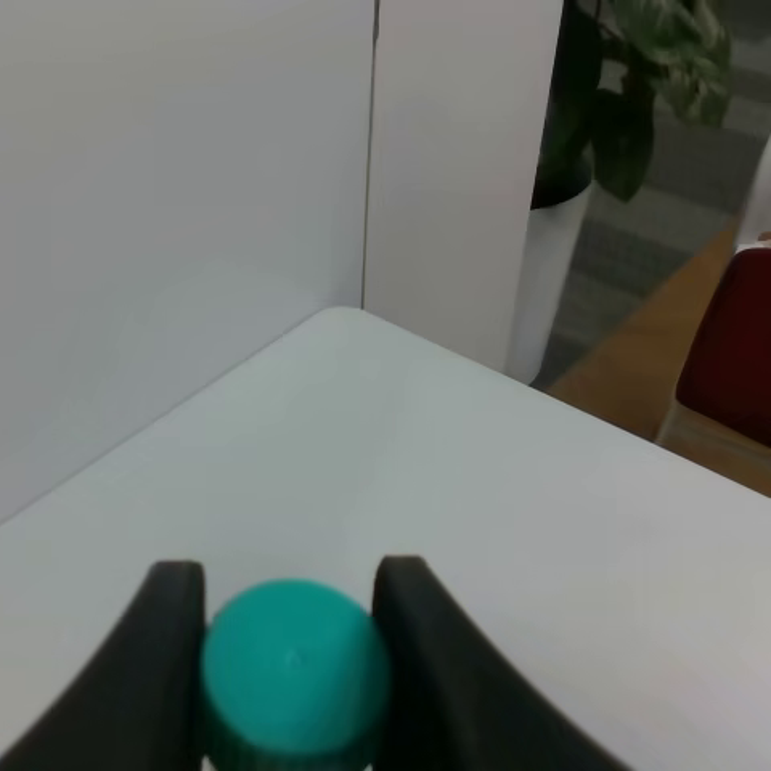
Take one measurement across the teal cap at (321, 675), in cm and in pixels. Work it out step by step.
Actual size ≈ 2.0 cm
Edges: (201, 675), (389, 675)
Apparent size = 389 - 201 = 188 px
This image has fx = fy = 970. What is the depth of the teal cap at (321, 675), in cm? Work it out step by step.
Distance from the camera = focal length * actual size / apparent size = 970 * 2.0 / 188 = 10.3 cm
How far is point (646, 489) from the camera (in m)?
0.596
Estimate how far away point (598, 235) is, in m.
2.069
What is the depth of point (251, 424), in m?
0.636
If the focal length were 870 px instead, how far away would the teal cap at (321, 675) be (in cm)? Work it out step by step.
Distance from the camera = focal length * actual size / apparent size = 870 * 2.0 / 188 = 9.3 cm
